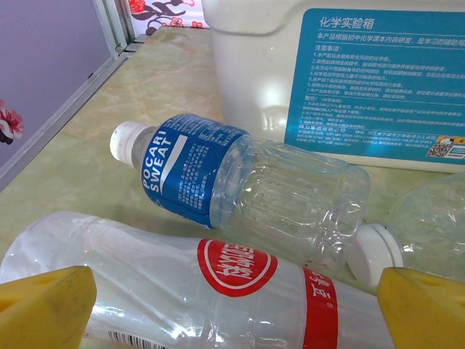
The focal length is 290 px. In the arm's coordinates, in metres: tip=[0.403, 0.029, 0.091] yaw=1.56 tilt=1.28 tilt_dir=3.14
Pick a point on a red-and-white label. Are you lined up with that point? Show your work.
Red-and-white label: at (237, 268)
Where the gripper would land if lowered vertically: (236, 293)
Gap right in the picture ≈ 0.001 m
Gap up in the picture ≈ 0.010 m
Picture right, in the arm's axes = (cos(yaw), sin(yaw)) = (cos(1.56), sin(1.56)) = (0.011, 1.000)
Picture up, in the arm's axes = (-sin(yaw), cos(yaw)) = (-1.000, 0.011)
Move = gap right · picture right + gap up · picture up = 0.001 · (0.011, 1.000) + 0.010 · (-1.000, 0.011) = (-0.010, 0.001) m
Goal = tip + move = (0.403, 0.029) + (-0.010, 0.001) = (0.393, 0.030) m
Distance to move = √((-0.010)² + 0.001²) = 0.010 m
Lined up (within 0.02 m)? 0.010 < 0.02, so yes
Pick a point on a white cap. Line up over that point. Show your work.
White cap: at (124, 142)
Where the gripper would land if lowered vertically: (236, 293)
Gap right in the picture ≈ -0.070 m
Gap up in the picture ≈ 0.091 m
Picture right, in the arm's axes = (cos(yaw), sin(yaw)) = (cos(1.56), sin(1.56)) = (0.011, 1.000)
Picture up, in the arm's axes = (-sin(yaw), cos(yaw)) = (-1.000, 0.011)
Move = gap right · picture right + gap up · picture up = -0.070 · (0.011, 1.000) + 0.091 · (-1.000, 0.011) = (-0.092, -0.069) m
Goal = tip + move = (0.403, 0.029) + (-0.092, -0.069) = (0.311, -0.040) m
Distance to move = √((-0.092)² + (-0.069)²) = 0.115 m
Lined up before the move (within 0.02 m)? 0.115 ≥ 0.02, so no
